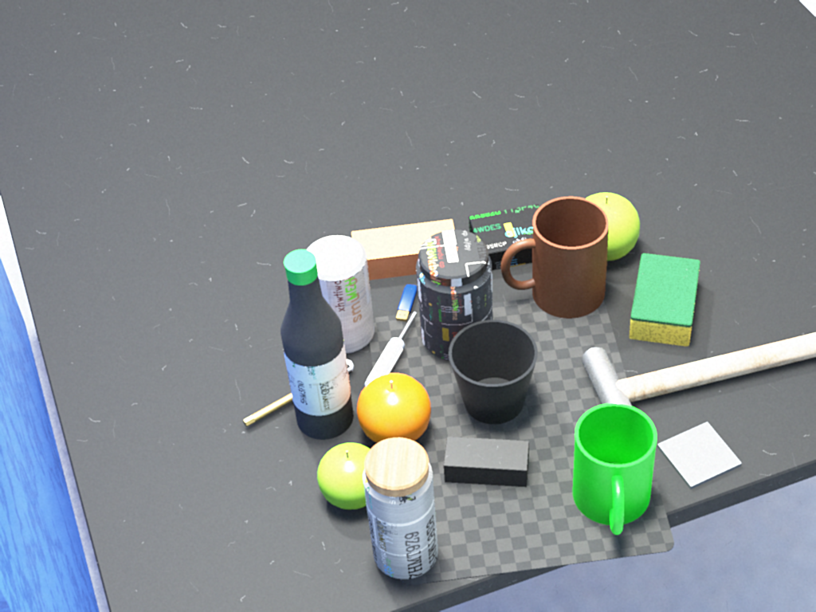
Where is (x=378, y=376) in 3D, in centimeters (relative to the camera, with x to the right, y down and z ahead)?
(-3.0, 7.2, 144.9)

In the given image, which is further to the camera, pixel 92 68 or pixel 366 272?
pixel 92 68

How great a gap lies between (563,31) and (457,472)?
0.761 meters

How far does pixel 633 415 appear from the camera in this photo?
1.359 metres

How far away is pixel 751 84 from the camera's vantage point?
1824mm

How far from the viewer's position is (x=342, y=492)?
1370 mm

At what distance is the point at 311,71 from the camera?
189.6 centimetres

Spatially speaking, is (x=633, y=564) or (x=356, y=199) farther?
(x=633, y=564)

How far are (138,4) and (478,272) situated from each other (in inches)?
32.93

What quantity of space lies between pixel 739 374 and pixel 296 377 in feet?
1.512

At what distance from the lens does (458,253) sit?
57.44 inches

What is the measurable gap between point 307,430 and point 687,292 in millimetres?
434

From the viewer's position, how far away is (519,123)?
1798 mm

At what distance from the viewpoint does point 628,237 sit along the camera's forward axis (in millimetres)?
1580

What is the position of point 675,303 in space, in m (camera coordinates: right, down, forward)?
(0.286, -0.003, 1.523)

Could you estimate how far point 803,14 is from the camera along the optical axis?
75.55 inches

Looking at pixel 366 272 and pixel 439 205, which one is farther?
pixel 439 205
